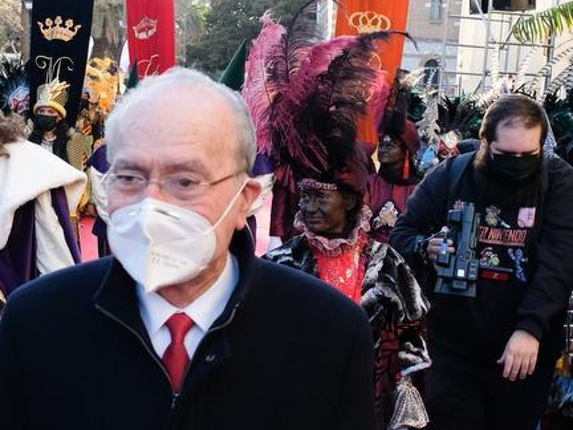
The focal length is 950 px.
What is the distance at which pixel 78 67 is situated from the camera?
777cm

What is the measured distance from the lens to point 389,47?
555 centimetres

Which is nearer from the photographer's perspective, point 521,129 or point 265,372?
point 265,372

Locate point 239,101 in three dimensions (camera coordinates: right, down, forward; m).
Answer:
(-0.09, -0.22, 1.86)

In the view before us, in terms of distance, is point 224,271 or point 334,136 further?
point 334,136

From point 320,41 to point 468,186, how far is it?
982 millimetres

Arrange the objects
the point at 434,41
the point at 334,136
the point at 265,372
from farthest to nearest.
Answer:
the point at 434,41 > the point at 334,136 > the point at 265,372

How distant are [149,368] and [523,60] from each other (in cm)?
2165

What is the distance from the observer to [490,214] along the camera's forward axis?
4.25m

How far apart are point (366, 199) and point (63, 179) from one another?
1276 millimetres

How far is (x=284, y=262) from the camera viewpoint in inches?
146

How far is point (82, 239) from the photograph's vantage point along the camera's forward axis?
12440 mm

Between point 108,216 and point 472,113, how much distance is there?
39.3 ft

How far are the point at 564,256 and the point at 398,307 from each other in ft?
2.62

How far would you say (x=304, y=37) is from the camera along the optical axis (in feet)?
12.9

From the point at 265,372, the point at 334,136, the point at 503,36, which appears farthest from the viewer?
the point at 503,36

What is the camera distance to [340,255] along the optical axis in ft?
12.1

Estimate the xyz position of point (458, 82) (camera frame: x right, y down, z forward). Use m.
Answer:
(4.15, -3.22, 24.12)

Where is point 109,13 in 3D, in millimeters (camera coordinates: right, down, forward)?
(-6790, -7649, 36038)

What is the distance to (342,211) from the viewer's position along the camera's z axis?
3.70 m

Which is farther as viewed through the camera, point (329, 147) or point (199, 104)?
point (329, 147)

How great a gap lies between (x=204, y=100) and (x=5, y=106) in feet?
24.4

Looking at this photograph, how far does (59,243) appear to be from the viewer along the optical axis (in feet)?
12.3
